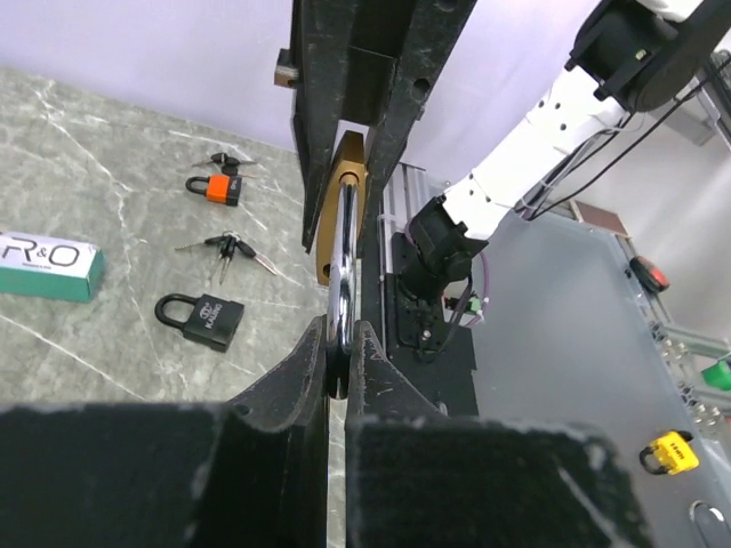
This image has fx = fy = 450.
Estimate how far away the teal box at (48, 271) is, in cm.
45.0
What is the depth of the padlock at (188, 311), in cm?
50.6
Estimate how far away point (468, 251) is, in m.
0.537
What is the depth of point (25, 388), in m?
0.397
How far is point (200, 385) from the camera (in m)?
0.453
